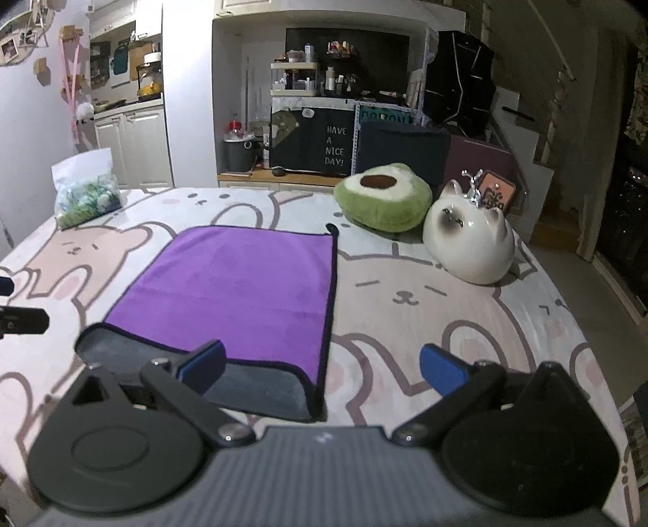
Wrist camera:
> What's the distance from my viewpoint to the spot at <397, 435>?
0.06m
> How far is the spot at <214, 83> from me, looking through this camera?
1.73m
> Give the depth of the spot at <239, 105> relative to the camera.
2.18m
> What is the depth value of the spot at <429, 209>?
0.50m
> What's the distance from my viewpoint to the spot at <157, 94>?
1.79m
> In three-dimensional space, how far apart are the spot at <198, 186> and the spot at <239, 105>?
0.78m
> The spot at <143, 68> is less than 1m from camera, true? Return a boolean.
false
